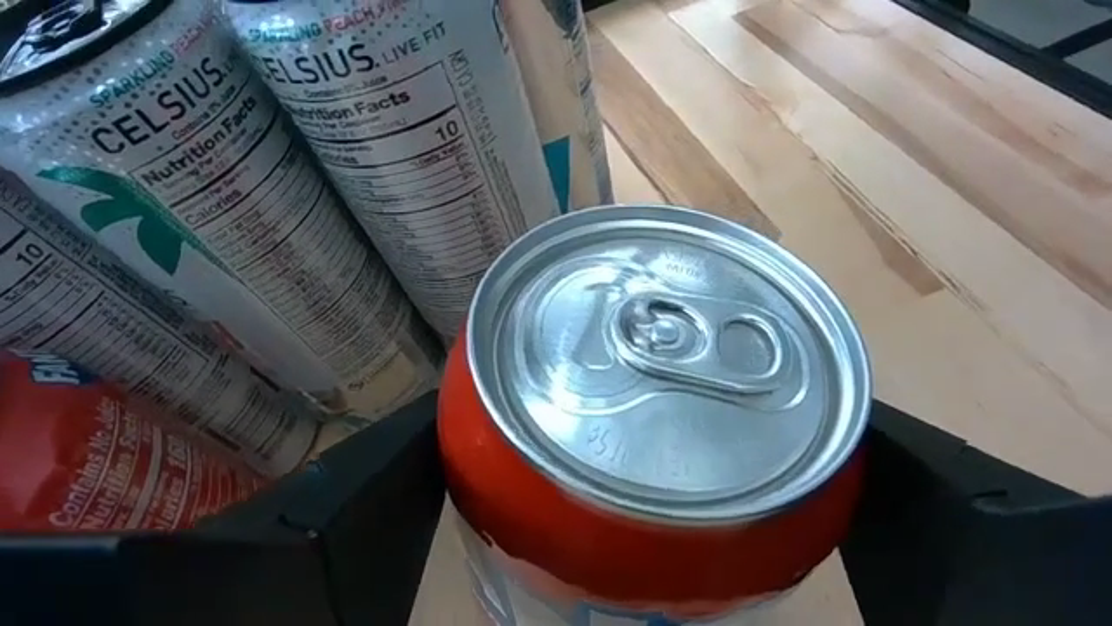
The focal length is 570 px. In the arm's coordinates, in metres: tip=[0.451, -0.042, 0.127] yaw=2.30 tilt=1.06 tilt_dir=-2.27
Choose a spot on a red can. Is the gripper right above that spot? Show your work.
Red can: at (669, 364)
Where the gripper would land: (611, 415)
Gap right in the picture ≈ 0.013 m
Gap up in the picture ≈ -0.012 m, ignoring height (the point only appears above the landing spot because of the viewpoint)
Picture right, in the arm's axes = (cos(yaw), sin(yaw)) = (cos(2.30), sin(2.30)) = (-0.666, 0.746)
Picture up, in the arm's axes = (-sin(yaw), cos(yaw)) = (-0.746, -0.666)
Move = gap right * picture right + gap up * picture up = 0.013 * (-0.666, 0.746) + (-0.012) * (-0.746, -0.666) = (0.000, 0.018) m
New position = tip + move = (0.451, -0.042) + (0.000, 0.018) = (0.451, -0.024) m
Distance to move = sqrt(0.000^2 + 0.018^2) = 0.018 m
Lined up (within 0.02 m)? 0.018 < 0.02, so yes
